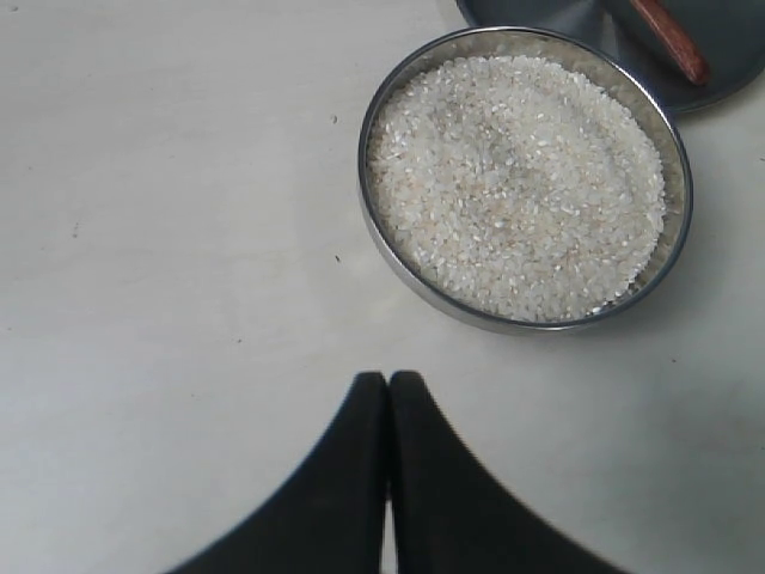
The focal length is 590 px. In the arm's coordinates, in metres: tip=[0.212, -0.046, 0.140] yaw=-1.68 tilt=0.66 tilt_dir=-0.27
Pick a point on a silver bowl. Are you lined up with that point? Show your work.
Silver bowl: at (380, 245)
Spot straight below the gripper: (339, 428)
Gap right in the image ≈ 0.011 m
Gap up in the image ≈ 0.068 m
Image right, in the arm's axes = (cos(yaw), sin(yaw)) = (cos(-1.68), sin(-1.68)) = (-0.109, -0.994)
Image up, in the arm's axes = (-sin(yaw), cos(yaw)) = (0.994, -0.109)
Move = gap right × image right + gap up × image up = 0.011 × (-0.109, -0.994) + 0.068 × (0.994, -0.109) = (0.066, -0.018) m
Target = tip + move = (0.212, -0.046) + (0.066, -0.018) = (0.278, -0.064) m
Length of the move = √(0.066² + (-0.018)²) = 0.068 m
Lined up (within 0.02 m)? 0.068 ≥ 0.02, so no
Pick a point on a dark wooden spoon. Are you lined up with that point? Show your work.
Dark wooden spoon: at (669, 40)
Spot straight below the gripper: (339, 428)
Gap right in the image ≈ 0.179 m
Gap up in the image ≈ 0.212 m
Image right, in the arm's axes = (cos(yaw), sin(yaw)) = (cos(-1.68), sin(-1.68)) = (-0.109, -0.994)
Image up, in the arm's axes = (-sin(yaw), cos(yaw)) = (0.994, -0.109)
Move = gap right × image right + gap up × image up = 0.179 × (-0.109, -0.994) + 0.212 × (0.994, -0.109) = (0.191, -0.201) m
Target = tip + move = (0.212, -0.046) + (0.191, -0.201) = (0.403, -0.247) m
Length of the move = √(0.191² + (-0.201)²) = 0.277 m
Lined up (within 0.02 m)? 0.277 ≥ 0.02, so no
